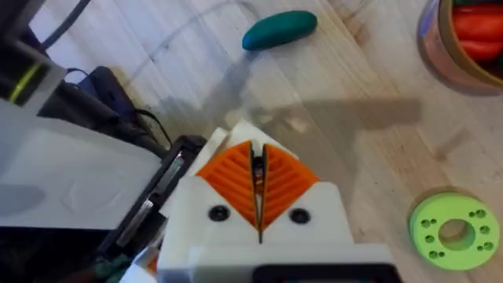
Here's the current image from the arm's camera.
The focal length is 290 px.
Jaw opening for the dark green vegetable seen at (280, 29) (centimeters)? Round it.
3
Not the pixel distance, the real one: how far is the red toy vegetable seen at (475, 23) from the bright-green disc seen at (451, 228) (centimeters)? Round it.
23
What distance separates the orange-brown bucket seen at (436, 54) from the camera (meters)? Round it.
0.29
